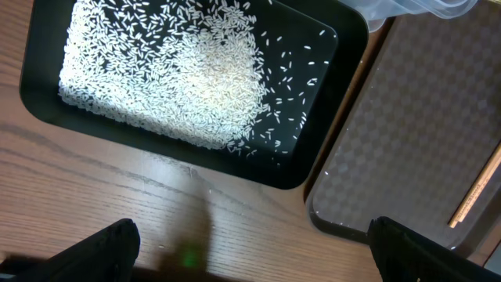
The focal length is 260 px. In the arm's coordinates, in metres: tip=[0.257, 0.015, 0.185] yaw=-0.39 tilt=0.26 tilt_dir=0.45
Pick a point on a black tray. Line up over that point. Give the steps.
Black tray: at (256, 168)
Going straight down, the gripper lands at: (220, 126)
Error right in the image: about 0.041 m
Error up in the image: about -0.050 m
Image right, in the arm's axes = (cos(yaw), sin(yaw)) = (cos(-0.39), sin(-0.39)) = (0.925, -0.380)
Image up, in the arm's axes = (-sin(yaw), cos(yaw)) = (0.380, 0.925)
Move = error right * image right + error up * image up = 0.041 * (0.925, -0.380) + (-0.050) * (0.380, 0.925) = (0.019, -0.062) m
Goal = tip + move = (0.257, 0.015) + (0.019, -0.062) = (0.276, -0.047) m
Length of the move = sqrt(0.019^2 + (-0.062)^2) = 0.065 m
Lined up before the move (within 0.02 m)? 0.065 >= 0.02, so no
